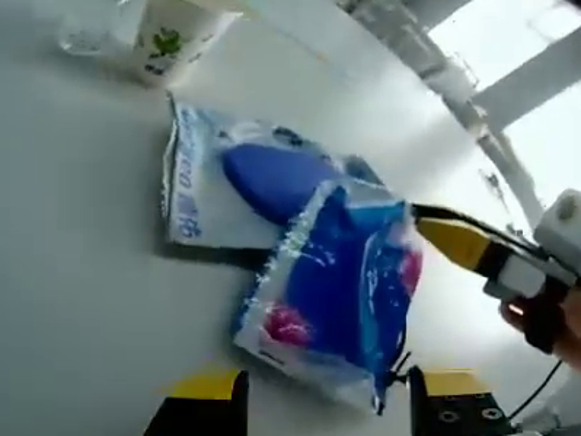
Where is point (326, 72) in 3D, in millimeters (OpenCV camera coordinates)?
(53, -229, 445)

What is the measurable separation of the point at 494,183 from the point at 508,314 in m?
1.014

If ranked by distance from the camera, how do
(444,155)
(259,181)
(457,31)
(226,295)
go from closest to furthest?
1. (226,295)
2. (259,181)
3. (444,155)
4. (457,31)

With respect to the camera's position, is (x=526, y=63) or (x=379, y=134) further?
(x=526, y=63)

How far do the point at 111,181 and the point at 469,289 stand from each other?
0.459 meters

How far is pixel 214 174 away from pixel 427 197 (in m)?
0.353

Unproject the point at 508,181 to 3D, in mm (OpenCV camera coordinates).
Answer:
(1731, -326, 2016)

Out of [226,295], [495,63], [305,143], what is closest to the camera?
[226,295]

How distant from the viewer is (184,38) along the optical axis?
0.181 meters

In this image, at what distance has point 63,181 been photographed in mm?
141

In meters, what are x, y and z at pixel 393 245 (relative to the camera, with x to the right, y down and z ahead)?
(0.066, 0.017, 0.190)

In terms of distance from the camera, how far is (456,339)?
308mm

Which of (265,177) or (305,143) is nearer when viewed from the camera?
(265,177)

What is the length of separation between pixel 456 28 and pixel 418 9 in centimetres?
104.5

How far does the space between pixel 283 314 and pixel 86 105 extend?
190 mm

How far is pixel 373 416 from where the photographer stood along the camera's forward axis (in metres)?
0.186

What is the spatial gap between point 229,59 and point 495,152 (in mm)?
2341

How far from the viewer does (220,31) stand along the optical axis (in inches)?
7.73

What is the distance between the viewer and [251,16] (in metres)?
0.395

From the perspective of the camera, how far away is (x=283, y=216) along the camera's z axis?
21.1 cm

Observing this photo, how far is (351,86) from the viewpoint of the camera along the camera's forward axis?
0.478 m

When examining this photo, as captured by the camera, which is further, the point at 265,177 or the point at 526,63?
the point at 526,63

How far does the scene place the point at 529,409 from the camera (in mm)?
379
